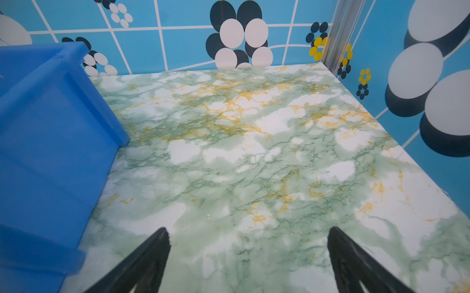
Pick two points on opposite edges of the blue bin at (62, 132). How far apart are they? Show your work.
True size ≈ 19.8 cm
Edges: (64, 43), (64, 277)
Size in pixels = 277 − 43 = 234 px
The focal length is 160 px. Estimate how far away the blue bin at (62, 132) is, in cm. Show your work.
Distance from the camera = focal length × true size / size in pixels = 160 × 19.8 / 234 = 13.5 cm
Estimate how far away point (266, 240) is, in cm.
15.7
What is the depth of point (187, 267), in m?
0.142
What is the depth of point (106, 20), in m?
0.329
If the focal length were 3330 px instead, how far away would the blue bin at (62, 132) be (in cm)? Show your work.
Distance from the camera = focal length × true size / size in pixels = 3330 × 19.8 / 234 = 281.8 cm
